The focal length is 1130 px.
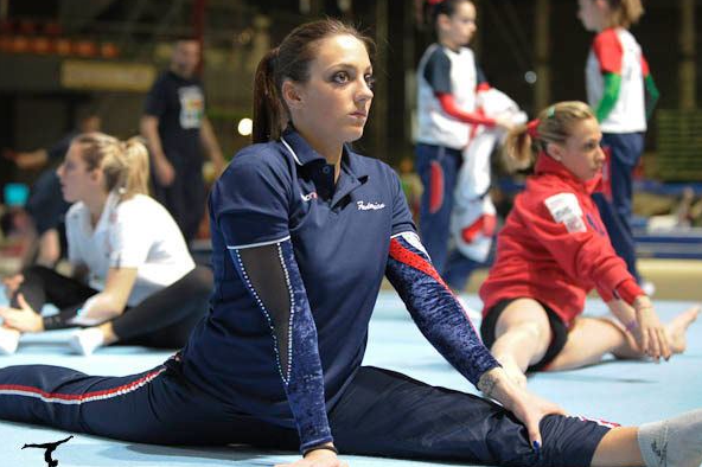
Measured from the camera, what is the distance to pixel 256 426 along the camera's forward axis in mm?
2116

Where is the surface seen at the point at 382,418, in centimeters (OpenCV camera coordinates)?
(6, 34, 208)

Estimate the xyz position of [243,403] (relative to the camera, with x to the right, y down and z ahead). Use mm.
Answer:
(-195, 309, 2053)

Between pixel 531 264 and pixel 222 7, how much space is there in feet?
42.7

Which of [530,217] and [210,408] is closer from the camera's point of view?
[210,408]

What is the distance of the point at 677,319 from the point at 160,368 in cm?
191

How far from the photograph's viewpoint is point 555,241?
318 centimetres

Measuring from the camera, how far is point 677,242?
1043 cm

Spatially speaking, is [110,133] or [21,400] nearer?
[21,400]

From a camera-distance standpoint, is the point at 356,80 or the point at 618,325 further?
the point at 618,325

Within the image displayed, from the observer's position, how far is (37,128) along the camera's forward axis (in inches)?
683

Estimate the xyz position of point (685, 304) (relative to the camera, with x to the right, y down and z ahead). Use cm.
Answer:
(170, 36, 579)

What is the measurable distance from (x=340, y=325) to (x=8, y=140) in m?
16.4

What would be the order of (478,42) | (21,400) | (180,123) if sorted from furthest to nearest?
1. (478,42)
2. (180,123)
3. (21,400)

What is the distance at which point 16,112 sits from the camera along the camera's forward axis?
1726 cm

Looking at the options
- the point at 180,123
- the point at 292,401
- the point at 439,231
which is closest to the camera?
the point at 292,401

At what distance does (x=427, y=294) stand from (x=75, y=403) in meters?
0.76

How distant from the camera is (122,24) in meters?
15.9

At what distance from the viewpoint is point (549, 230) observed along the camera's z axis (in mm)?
3220

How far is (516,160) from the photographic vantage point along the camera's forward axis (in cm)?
354

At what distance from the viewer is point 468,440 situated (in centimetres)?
201

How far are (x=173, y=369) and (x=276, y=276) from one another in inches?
14.2

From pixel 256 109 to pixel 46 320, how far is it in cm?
198
